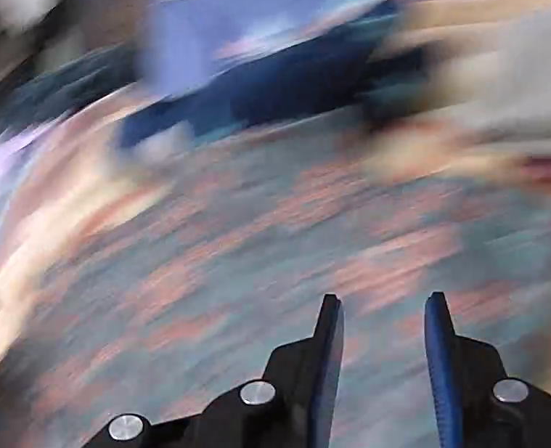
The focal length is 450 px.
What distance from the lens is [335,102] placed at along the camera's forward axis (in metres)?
0.303

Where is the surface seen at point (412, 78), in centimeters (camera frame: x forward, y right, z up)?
(35.3, 11.5, 12.6)

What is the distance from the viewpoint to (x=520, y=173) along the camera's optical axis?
0.575ft

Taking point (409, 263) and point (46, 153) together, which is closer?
point (409, 263)

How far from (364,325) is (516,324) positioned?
0.065 meters

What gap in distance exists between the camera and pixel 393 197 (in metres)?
0.241

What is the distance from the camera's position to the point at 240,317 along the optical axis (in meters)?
0.232

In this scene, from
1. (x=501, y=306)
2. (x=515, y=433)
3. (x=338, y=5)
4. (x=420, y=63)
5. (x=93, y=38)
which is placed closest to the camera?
(x=515, y=433)

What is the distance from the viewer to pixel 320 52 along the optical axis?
306 millimetres

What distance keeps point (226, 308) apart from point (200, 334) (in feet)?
0.069

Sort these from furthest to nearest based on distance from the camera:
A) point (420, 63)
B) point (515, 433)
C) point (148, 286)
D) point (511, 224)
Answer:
1. point (420, 63)
2. point (148, 286)
3. point (511, 224)
4. point (515, 433)

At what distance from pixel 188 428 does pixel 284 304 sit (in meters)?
0.143

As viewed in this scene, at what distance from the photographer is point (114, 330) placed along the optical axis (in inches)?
11.19

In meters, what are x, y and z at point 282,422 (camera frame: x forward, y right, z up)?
(0.079, 0.000, -0.037)

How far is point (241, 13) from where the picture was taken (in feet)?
3.158

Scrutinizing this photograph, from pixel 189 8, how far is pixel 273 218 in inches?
36.67

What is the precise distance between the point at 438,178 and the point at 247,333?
0.435 ft

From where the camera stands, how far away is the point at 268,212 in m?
0.291

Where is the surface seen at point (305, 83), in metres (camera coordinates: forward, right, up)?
(0.293, 0.019, 0.096)

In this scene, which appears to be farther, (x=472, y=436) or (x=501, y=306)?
(x=501, y=306)

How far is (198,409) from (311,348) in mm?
130

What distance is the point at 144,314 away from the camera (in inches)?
10.97
